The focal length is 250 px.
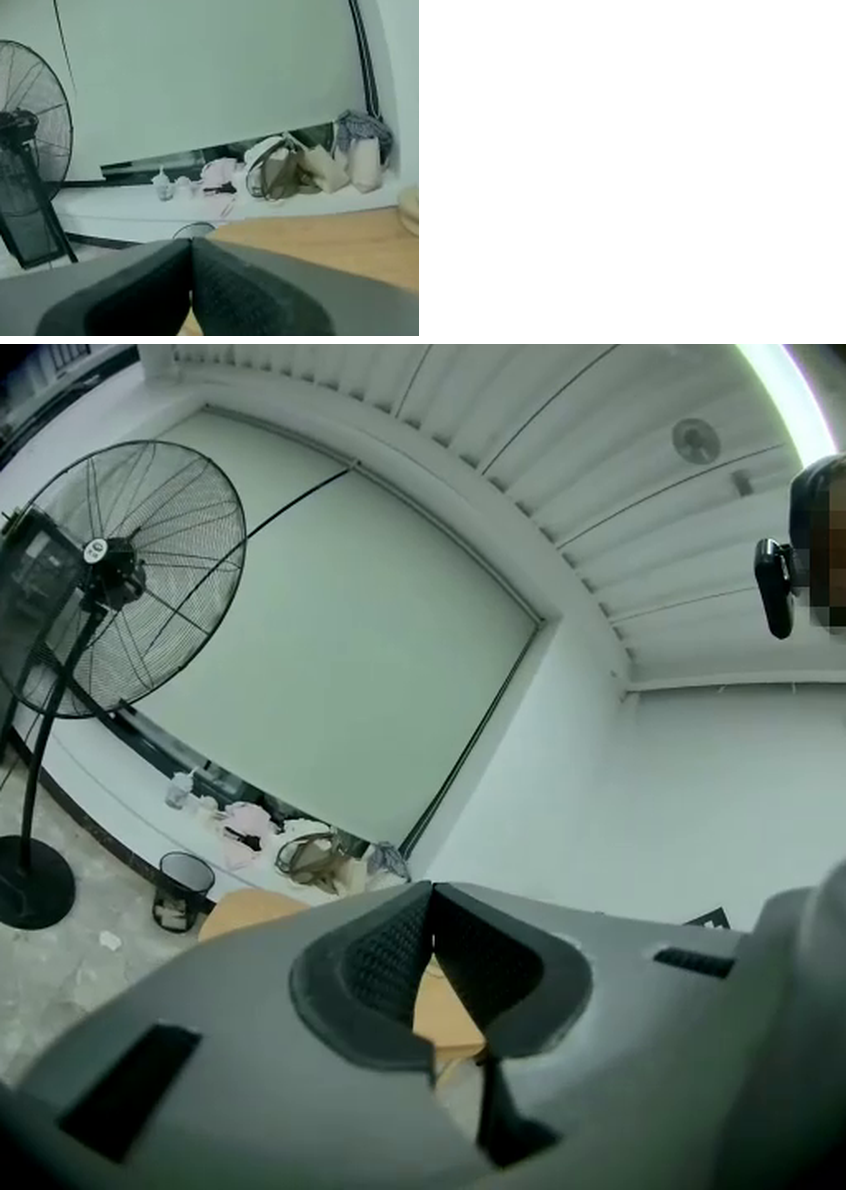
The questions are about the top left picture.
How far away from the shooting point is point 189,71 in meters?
1.22

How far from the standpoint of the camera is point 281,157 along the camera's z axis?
1.09 metres

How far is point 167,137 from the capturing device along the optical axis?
1.42 metres

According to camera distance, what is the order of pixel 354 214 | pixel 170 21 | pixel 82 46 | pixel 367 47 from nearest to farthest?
pixel 354 214
pixel 367 47
pixel 170 21
pixel 82 46

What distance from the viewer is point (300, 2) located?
3.071 ft

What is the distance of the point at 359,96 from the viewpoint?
3.444 feet

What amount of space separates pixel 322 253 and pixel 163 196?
945 millimetres

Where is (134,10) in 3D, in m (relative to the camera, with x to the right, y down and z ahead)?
(-0.418, -0.871, 1.157)

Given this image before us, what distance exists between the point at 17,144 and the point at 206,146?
944 mm

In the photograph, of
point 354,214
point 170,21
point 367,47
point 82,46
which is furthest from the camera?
point 82,46

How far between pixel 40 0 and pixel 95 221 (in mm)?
1683

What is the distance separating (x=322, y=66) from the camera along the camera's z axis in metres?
1.04

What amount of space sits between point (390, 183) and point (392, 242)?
1.397ft

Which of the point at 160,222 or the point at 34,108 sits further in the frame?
the point at 160,222

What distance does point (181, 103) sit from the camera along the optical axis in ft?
4.28

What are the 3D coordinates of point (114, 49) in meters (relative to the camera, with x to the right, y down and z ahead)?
(-0.564, -0.692, 1.286)

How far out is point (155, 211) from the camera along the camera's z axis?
1.41 meters

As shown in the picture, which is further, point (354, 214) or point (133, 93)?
point (133, 93)

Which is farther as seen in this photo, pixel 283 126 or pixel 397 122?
pixel 283 126

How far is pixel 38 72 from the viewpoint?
772 mm

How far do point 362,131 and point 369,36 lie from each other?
0.41m

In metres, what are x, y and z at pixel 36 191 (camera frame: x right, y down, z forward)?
(-0.761, 0.130, 0.963)

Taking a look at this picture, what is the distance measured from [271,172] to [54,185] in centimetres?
93.9
